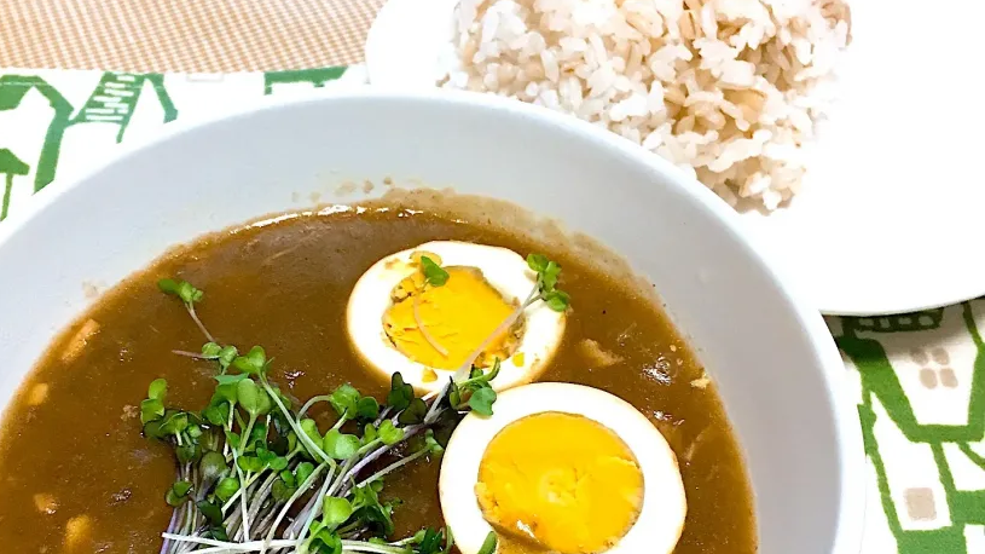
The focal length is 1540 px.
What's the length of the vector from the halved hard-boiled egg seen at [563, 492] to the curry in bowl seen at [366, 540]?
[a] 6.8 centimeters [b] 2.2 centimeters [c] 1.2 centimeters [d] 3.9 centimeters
d
